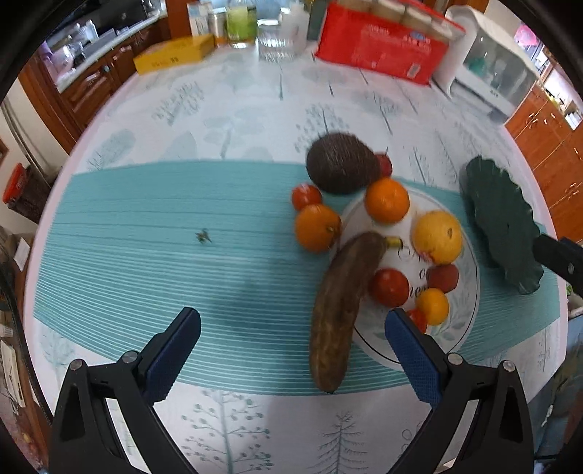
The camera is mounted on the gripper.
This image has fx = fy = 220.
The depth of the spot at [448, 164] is 270 millimeters.
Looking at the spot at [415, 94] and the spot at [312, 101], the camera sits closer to the spot at [312, 101].
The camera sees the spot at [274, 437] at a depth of 142 millimeters.
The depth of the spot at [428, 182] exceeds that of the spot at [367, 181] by 55 millimeters.
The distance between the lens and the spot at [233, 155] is 236 millimeters.
